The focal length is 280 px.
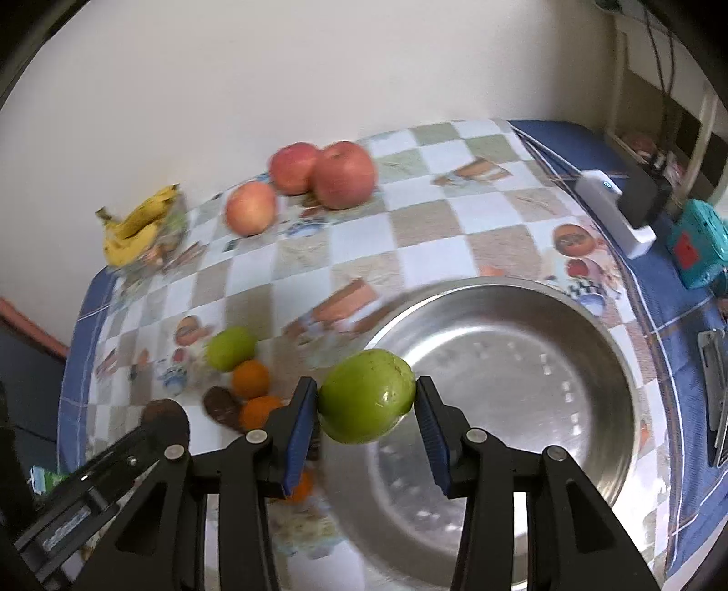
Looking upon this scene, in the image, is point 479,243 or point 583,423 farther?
point 479,243

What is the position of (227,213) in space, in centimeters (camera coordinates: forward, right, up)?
(30.7, -17.0, 12.5)

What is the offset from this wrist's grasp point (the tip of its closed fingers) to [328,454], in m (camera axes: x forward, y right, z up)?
(0.041, -0.024, -0.059)

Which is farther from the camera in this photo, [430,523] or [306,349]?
[306,349]

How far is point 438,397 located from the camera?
0.331 feet

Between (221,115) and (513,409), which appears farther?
(221,115)

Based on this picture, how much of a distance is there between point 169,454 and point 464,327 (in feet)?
0.681

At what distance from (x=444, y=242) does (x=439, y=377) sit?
123mm

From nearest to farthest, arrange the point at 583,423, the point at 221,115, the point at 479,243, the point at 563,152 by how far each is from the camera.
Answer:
the point at 583,423
the point at 479,243
the point at 563,152
the point at 221,115

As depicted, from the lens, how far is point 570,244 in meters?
0.211

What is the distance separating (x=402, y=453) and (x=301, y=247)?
230mm

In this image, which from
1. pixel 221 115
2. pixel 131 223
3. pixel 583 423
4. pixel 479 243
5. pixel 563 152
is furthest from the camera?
pixel 131 223

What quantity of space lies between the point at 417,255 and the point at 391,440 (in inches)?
6.35

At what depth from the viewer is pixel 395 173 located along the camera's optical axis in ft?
1.081

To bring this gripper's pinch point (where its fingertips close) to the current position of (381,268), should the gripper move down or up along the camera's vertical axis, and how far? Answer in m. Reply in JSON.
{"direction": "up", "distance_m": 0.077}

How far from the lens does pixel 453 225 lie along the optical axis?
9.99 inches

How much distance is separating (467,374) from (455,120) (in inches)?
15.68

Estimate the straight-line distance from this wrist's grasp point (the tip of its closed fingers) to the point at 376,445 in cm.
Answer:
8.8

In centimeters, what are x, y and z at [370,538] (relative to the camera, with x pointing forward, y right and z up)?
(14.0, 0.5, -14.9)

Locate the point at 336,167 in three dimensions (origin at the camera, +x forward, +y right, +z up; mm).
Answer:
(270, -28, 155)

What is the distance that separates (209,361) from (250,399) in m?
0.058

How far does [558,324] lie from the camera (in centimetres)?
18.0

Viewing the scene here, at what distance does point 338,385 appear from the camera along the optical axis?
0.109 metres

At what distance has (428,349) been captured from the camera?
0.215 metres

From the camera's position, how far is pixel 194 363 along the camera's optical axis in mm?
275

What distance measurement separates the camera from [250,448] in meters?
0.070

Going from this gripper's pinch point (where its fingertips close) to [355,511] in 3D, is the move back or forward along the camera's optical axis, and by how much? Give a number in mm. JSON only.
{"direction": "forward", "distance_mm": 24}
